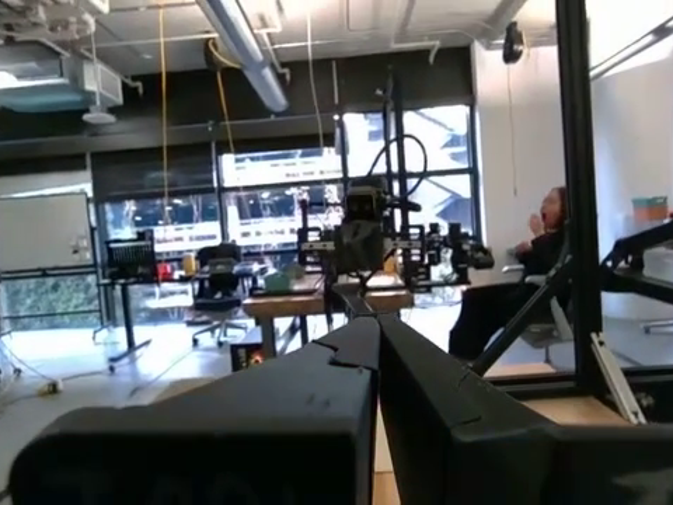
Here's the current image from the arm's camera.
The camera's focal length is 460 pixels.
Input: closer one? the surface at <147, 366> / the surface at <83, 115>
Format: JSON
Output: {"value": "surface at <147, 366>"}
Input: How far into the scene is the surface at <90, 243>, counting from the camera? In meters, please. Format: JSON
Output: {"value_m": 4.79}
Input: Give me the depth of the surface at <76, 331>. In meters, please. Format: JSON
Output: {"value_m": 4.80}
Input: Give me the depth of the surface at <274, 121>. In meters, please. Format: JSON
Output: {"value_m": 4.76}
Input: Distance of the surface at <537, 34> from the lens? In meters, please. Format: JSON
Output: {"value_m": 4.41}
